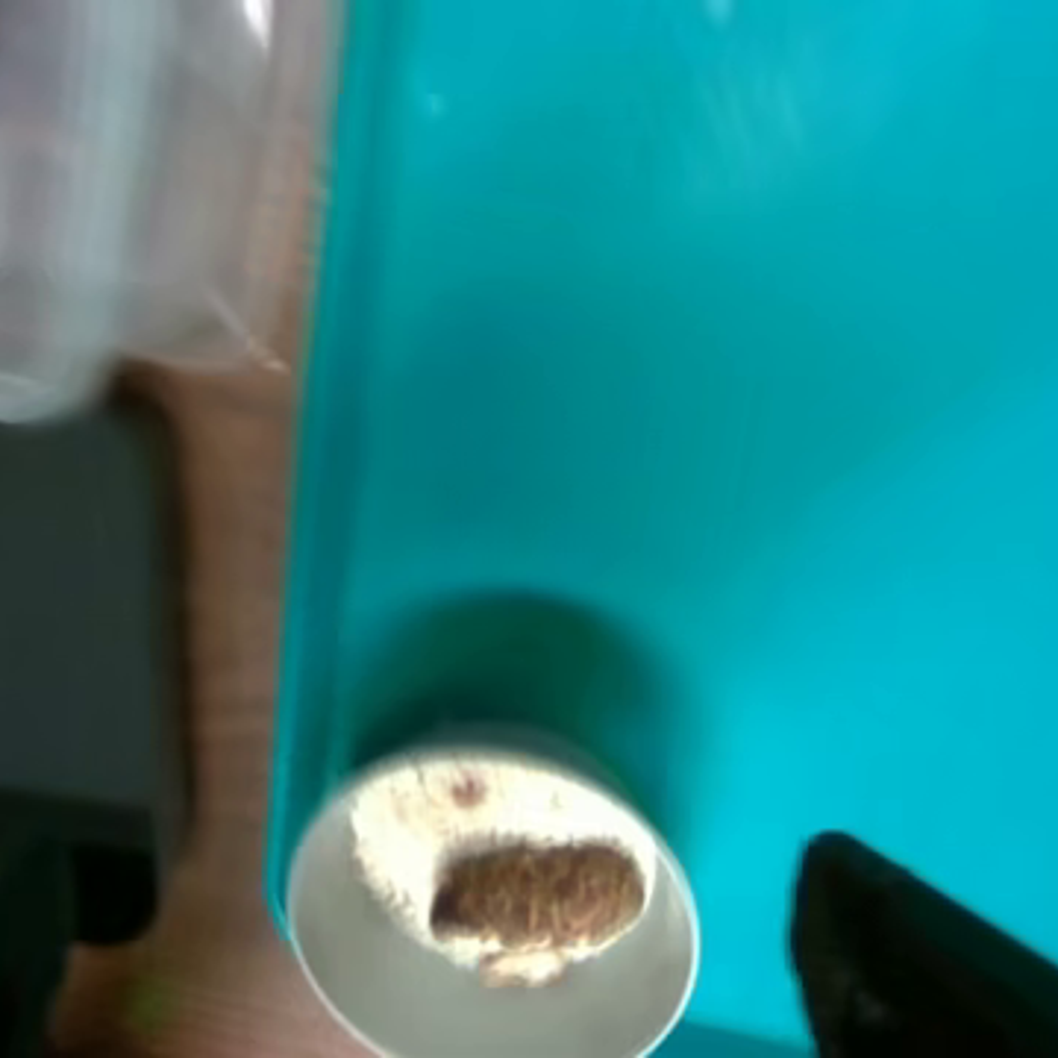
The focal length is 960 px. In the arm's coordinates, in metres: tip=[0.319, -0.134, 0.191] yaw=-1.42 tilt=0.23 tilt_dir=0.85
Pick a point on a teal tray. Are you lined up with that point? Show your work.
Teal tray: at (833, 489)
Where the gripper would land: (531, 465)
Gap right in the image: about 0.085 m
Gap up in the image: about -0.003 m
Image right, in the arm's axes = (cos(yaw), sin(yaw)) = (cos(-1.42), sin(-1.42)) = (0.150, -0.989)
Image up, in the arm's axes = (-sin(yaw), cos(yaw)) = (0.989, 0.150)
Move = gap right * image right + gap up * image up = 0.085 * (0.150, -0.989) + (-0.003) * (0.989, 0.150) = (0.010, -0.085) m
Target = tip + move = (0.319, -0.134) + (0.010, -0.085) = (0.329, -0.219) m
Distance to move = sqrt(0.010^2 + (-0.085)^2) = 0.086 m
Lined up (within 0.02 m)? 0.086 >= 0.02, so no
